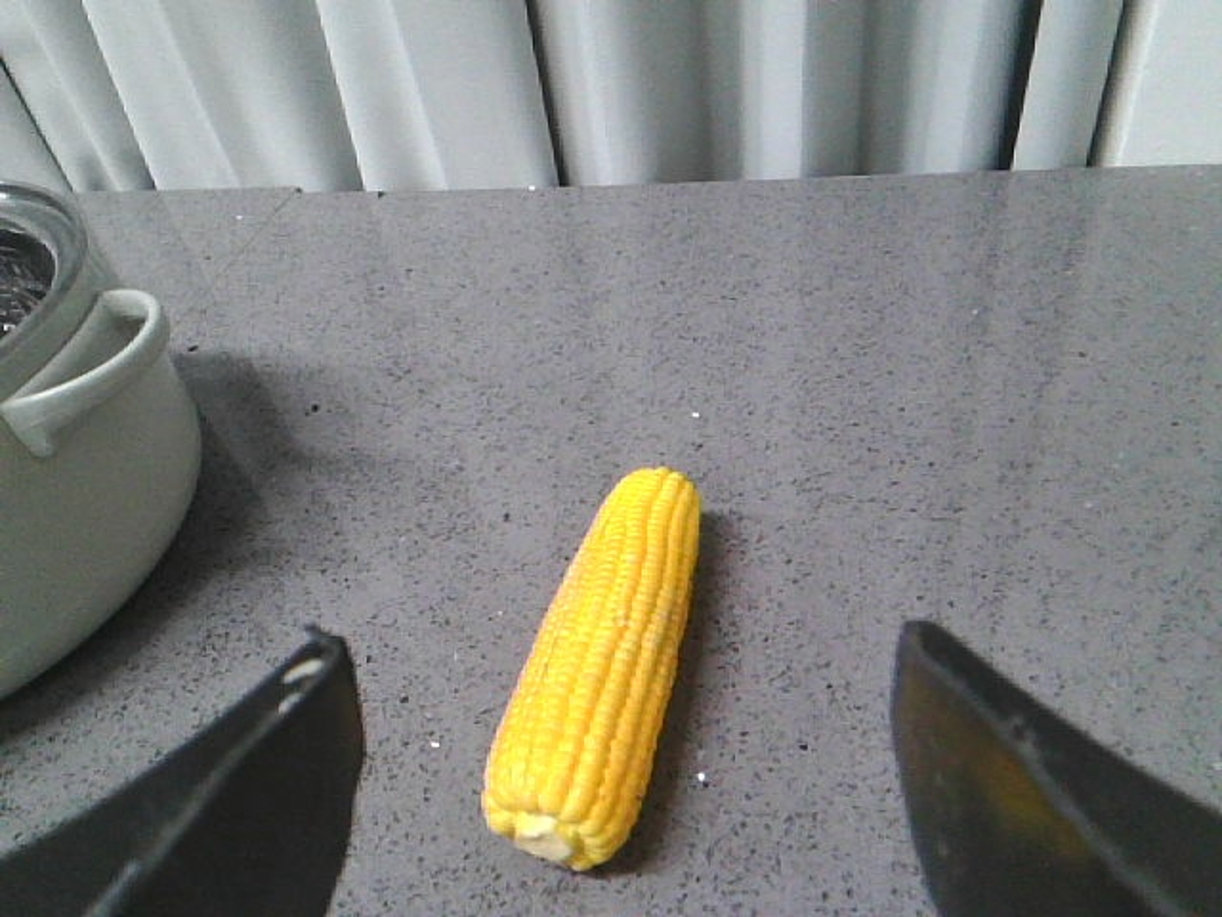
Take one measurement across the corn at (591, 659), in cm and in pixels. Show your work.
Physical span ≈ 4.8 cm
Edge pixels: (534, 643), (670, 683)
Span in pixels = √((670 − 534)² + (683 − 643)²) = 142 px
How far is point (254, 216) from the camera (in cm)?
68.6
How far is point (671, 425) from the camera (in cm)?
46.1
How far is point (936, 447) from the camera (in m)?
0.426
